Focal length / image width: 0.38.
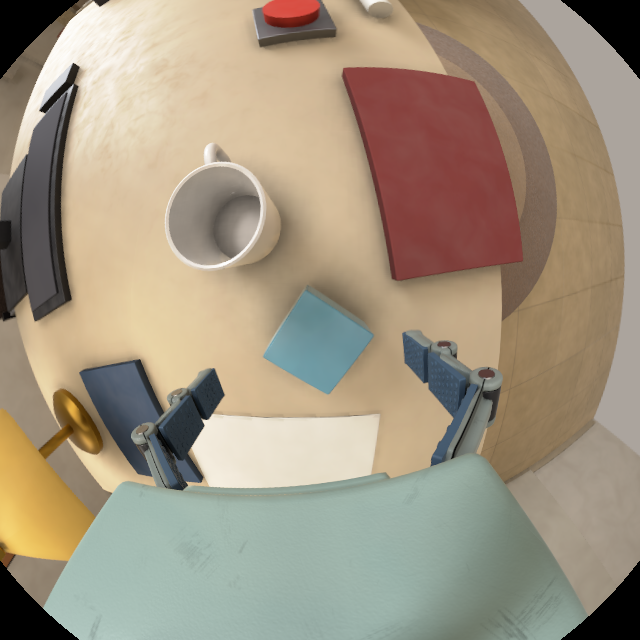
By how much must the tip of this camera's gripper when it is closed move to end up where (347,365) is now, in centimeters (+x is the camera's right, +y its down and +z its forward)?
(3.5, 1.2, 6.9)

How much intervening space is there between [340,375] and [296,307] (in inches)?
3.22

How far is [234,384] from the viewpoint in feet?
0.968

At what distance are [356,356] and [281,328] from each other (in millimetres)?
78

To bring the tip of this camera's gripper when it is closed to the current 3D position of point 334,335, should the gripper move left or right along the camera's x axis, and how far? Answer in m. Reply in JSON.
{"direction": "right", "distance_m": 0.022}

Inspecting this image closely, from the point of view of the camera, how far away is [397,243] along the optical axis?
235 mm

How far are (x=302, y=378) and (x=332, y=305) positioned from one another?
0.260 ft

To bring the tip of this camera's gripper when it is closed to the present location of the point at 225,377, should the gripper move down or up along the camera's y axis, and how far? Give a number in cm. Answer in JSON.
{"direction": "down", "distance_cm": 4.2}

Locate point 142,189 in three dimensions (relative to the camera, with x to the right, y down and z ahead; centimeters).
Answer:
(-23.5, -17.3, 22.5)

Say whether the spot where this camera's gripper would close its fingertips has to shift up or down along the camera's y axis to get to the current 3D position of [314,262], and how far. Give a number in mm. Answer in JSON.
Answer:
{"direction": "up", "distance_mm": 96}

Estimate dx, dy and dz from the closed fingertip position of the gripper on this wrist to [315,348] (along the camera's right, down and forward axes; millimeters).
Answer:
(4, -6, 64)

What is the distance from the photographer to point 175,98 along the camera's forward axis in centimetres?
19.0

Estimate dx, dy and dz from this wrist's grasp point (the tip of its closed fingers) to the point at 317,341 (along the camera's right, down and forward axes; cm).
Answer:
(0.6, -1.3, 6.2)

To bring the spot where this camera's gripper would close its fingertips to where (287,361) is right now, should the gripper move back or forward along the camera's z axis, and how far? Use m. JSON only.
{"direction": "forward", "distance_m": 0.067}

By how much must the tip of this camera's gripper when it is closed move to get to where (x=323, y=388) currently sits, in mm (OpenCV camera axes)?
(12, 37, 75)

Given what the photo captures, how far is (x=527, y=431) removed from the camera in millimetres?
1368

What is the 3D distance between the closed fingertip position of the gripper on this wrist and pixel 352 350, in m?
0.076

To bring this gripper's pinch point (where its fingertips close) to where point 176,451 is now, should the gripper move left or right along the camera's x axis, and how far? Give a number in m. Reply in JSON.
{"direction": "left", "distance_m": 0.068}

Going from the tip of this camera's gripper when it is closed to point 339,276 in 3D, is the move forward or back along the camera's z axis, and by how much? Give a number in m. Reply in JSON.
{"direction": "forward", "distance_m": 0.096}

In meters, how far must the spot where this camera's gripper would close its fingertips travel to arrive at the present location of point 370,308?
0.134
